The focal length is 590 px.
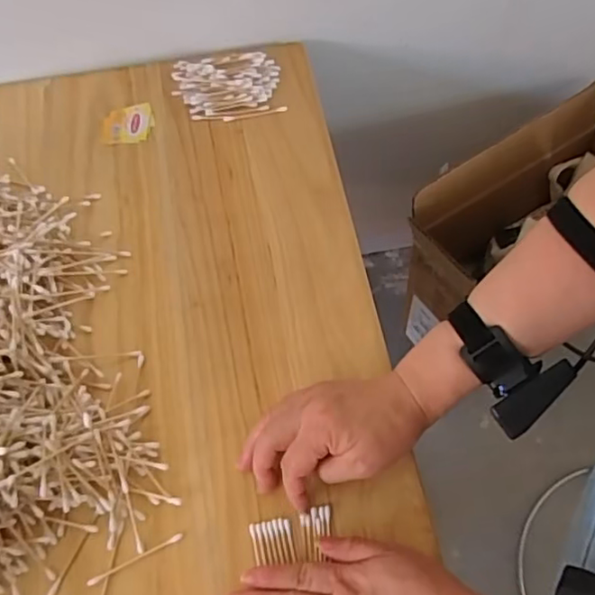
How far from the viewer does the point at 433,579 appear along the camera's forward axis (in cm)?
39.0

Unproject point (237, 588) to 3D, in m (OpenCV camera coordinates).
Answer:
(-0.040, 0.205, 0.429)

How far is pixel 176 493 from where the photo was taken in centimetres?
47.0

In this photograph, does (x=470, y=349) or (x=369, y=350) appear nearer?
(x=470, y=349)

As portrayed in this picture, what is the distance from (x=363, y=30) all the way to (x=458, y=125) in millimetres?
255

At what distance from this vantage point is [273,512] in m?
0.457

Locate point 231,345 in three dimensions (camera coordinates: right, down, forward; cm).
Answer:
(-5.6, 4.1, 52.9)

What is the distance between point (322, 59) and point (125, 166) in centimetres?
28.5

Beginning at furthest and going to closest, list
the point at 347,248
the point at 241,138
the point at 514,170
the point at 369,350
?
the point at 514,170 → the point at 241,138 → the point at 347,248 → the point at 369,350

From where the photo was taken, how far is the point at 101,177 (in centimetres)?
62.9

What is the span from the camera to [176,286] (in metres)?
0.563

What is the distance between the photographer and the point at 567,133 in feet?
2.723

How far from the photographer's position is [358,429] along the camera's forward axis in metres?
0.418

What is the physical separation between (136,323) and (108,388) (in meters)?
0.062

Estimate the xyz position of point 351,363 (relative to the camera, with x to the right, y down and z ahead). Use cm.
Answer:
(4.7, 5.6, 50.4)

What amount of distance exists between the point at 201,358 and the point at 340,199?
8.08 inches

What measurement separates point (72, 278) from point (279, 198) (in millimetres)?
207

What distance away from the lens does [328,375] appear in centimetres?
50.3

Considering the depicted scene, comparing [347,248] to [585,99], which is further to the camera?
[585,99]

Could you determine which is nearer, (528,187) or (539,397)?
(539,397)

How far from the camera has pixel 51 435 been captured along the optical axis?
469 mm

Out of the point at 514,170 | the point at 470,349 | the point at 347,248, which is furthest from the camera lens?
the point at 514,170

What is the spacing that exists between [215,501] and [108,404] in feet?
0.405
